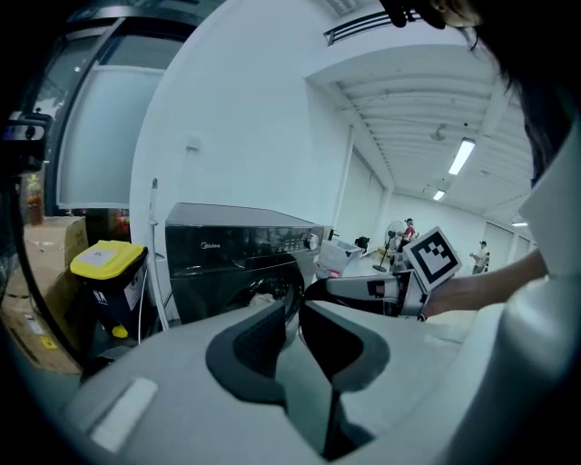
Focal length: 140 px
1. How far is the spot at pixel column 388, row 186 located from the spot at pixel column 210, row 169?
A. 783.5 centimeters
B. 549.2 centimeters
B
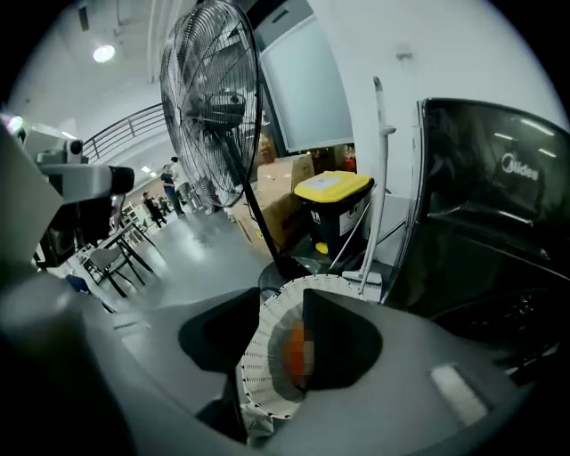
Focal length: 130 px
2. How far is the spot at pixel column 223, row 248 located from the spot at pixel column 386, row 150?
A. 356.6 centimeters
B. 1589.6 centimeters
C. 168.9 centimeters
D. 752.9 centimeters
C
